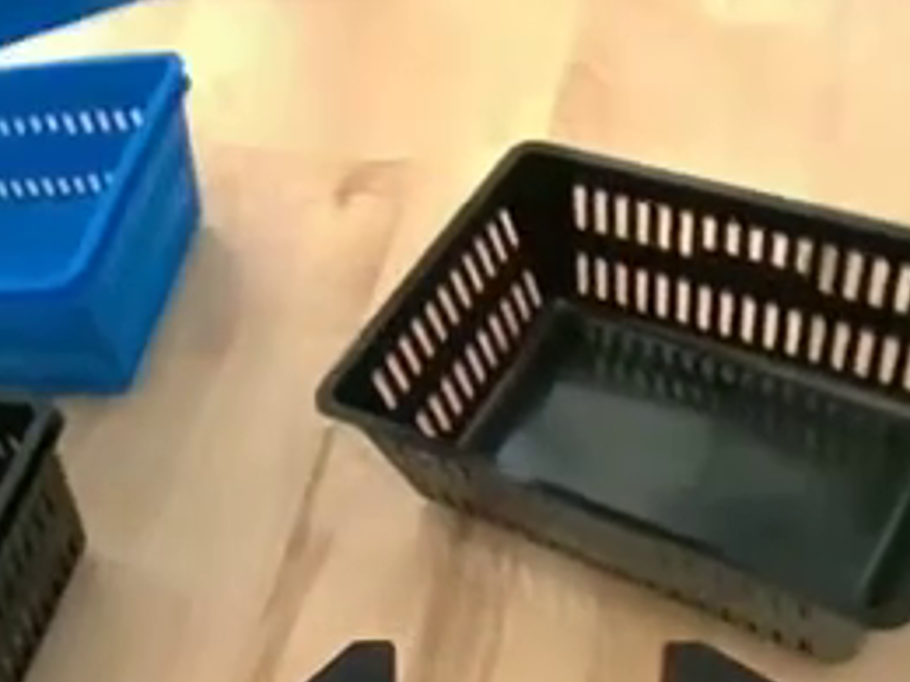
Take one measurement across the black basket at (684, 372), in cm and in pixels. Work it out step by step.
Real size ≈ 11.0 cm
Edges: (599, 563), (750, 194)
Size in the image = √((750 - 599)² + (563 - 194)²) = 399 px
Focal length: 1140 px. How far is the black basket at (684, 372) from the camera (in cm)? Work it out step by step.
Depth = focal length × real size / size in the image = 1140 × 11.0 / 399 = 31.4 cm
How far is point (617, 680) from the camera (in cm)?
29.3
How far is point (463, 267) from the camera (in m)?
0.332
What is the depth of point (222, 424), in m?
0.370
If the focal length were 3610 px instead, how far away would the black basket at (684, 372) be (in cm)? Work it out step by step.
Depth = focal length × real size / size in the image = 3610 × 11.0 / 399 = 99.5 cm
